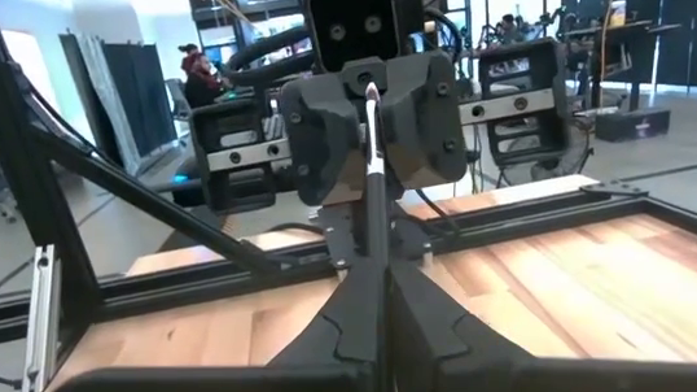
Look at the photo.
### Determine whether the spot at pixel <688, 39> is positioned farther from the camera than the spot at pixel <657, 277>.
yes

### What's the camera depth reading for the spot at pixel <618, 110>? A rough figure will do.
The z-distance from the camera to the spot at pixel <618, 110> is 3.9m.

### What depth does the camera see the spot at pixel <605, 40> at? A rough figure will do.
From where the picture was taken, the spot at pixel <605, 40> is about 3.9m away.

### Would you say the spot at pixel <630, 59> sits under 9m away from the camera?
yes

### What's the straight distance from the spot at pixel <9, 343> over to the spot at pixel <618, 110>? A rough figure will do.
The distance of the spot at pixel <9, 343> from the spot at pixel <618, 110> is about 4.5m.

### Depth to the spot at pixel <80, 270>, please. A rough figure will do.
The distance from the camera to the spot at pixel <80, 270> is 0.5m.

